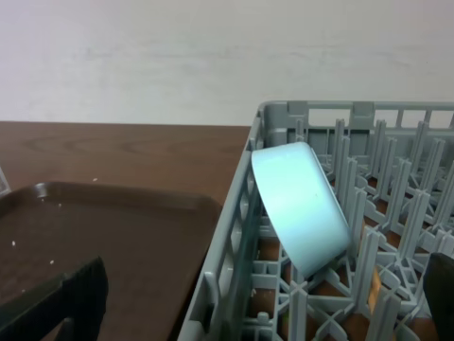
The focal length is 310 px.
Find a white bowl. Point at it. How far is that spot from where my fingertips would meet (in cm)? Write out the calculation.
Where the fingertips would meet: pixel (267, 281), depth ≈ 9.5 cm
White bowl: pixel (297, 195), depth ≈ 22.3 cm
Ahead = object depth - fingertip depth = 22.3 - 9.5 = 12.8 cm
Right of the fingertips ≈ 2.1 cm
Down from the fingertips ≈ -1.5 cm
Distance = √(ahead² + right² + down²) = √(12.8² + 2.1² + (-1.5)²) = 13.1 cm
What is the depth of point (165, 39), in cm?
56.3
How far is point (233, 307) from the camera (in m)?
0.066
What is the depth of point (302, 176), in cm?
23.3
